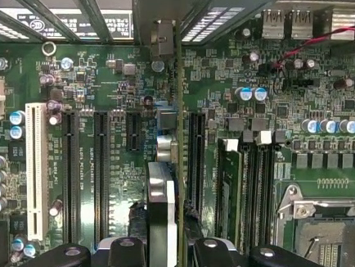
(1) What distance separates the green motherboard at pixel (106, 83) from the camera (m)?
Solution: Maybe 0.203 m.
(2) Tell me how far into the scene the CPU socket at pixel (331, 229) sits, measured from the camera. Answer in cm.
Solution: Roughly 23.3 cm from the viewpoint.
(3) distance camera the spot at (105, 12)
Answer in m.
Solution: Roughly 0.126 m.
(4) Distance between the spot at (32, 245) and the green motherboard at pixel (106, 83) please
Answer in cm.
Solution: That's roughly 11.6 cm.
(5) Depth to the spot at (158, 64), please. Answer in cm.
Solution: That's 20.3 cm.
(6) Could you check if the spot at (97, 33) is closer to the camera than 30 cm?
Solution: Yes
